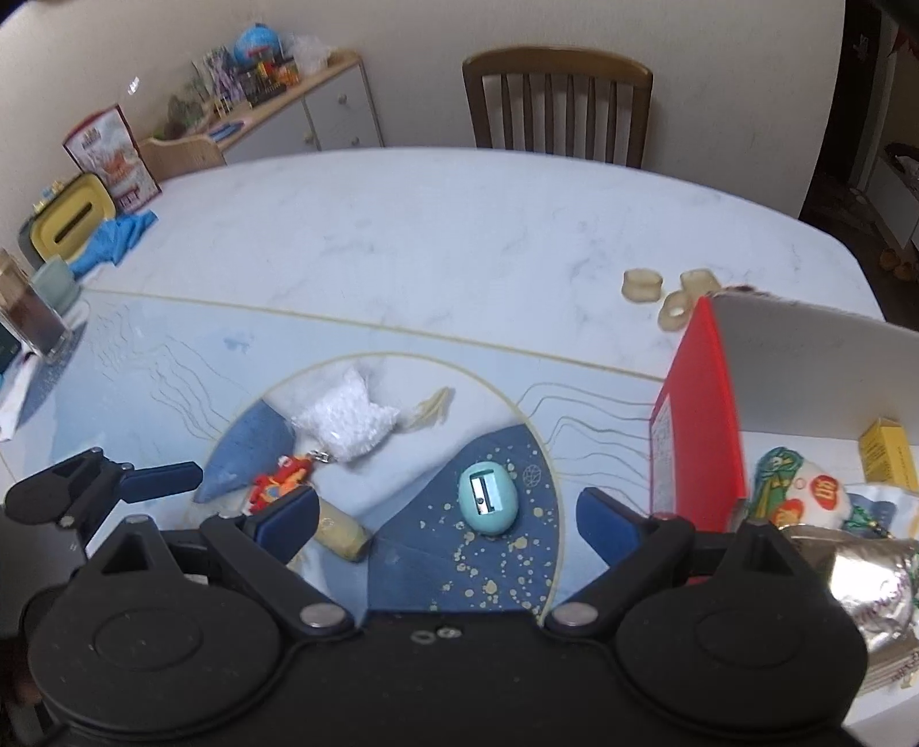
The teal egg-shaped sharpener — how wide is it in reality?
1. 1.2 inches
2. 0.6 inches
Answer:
1
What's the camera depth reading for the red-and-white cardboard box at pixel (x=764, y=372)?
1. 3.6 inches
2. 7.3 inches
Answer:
2
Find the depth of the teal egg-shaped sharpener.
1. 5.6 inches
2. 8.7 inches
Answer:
2
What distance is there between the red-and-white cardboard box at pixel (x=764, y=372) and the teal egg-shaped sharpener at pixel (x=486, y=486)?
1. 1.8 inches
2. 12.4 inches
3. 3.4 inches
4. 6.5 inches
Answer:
4
